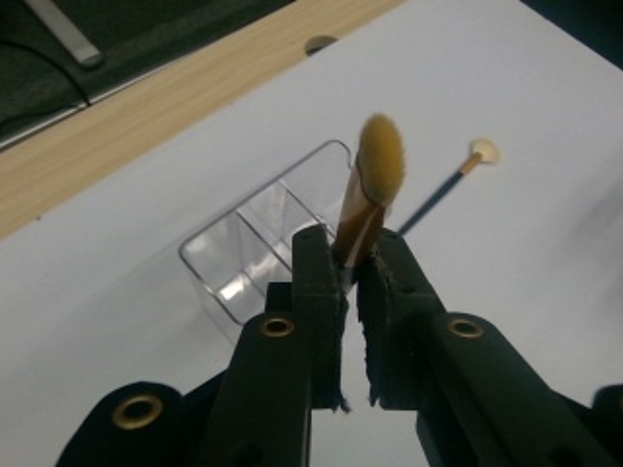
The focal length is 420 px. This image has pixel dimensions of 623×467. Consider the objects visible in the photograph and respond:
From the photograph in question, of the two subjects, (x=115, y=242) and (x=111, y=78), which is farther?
(x=111, y=78)

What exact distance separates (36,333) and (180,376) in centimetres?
11.1

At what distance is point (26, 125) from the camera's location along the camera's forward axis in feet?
3.83

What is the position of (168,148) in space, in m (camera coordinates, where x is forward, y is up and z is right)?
(0.383, 0.077, -0.130)

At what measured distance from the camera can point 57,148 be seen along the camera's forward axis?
395mm

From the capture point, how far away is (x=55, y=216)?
1.125 feet

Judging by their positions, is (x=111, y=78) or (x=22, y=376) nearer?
(x=22, y=376)

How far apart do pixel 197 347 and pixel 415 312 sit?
26.3cm

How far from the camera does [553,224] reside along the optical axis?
15.54 inches

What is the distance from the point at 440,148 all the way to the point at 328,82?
5.28 inches

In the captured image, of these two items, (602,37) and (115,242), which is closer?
(115,242)

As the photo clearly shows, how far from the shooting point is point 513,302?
1.169 feet

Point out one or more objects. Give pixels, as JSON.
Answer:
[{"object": "clear organizer", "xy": [256, 257]}, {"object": "makeup brush", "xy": [372, 191]}]

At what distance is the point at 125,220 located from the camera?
1.142 ft

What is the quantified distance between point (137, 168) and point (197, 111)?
0.10 metres

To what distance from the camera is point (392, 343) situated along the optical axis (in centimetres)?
8.0

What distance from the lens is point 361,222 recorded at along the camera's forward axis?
3.18 inches

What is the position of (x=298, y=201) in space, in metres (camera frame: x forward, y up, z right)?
(0.279, 0.021, -0.008)
